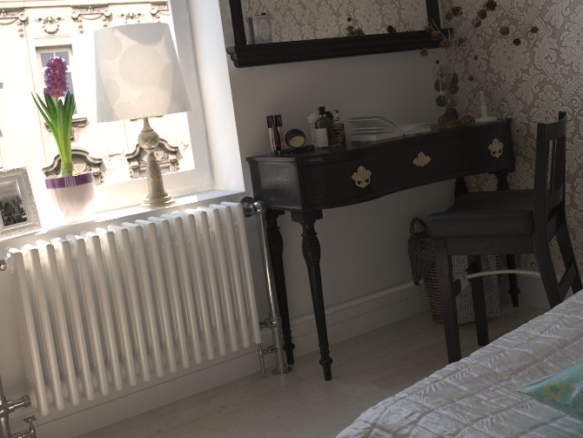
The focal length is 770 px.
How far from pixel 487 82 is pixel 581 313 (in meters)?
1.96

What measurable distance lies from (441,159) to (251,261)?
84 centimetres

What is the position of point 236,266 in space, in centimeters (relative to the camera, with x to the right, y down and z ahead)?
(-20, 17, 276)

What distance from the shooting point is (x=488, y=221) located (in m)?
2.42

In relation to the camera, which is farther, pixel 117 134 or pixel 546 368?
pixel 117 134

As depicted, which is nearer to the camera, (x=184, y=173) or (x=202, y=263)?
(x=202, y=263)

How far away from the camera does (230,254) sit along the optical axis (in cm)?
276

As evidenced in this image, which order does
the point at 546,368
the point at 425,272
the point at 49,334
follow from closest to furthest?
the point at 546,368, the point at 49,334, the point at 425,272

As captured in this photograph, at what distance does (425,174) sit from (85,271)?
4.23ft

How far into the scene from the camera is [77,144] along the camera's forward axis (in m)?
2.85

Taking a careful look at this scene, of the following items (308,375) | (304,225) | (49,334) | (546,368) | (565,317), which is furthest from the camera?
(308,375)

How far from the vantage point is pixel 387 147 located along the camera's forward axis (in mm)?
2811

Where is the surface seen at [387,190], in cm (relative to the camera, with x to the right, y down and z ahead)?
(35, -11, 282)

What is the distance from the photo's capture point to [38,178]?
279cm

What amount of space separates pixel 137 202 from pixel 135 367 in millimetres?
673

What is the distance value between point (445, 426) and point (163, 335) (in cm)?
162

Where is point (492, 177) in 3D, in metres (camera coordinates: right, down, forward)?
(0.89, -0.19, 3.37)

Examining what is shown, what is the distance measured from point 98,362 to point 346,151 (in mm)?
1071

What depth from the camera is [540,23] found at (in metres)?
2.97

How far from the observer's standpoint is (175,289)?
2.65 m

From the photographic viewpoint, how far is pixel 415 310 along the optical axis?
3.43 metres

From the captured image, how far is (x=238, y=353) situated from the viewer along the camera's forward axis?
117 inches

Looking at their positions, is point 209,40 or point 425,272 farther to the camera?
point 425,272
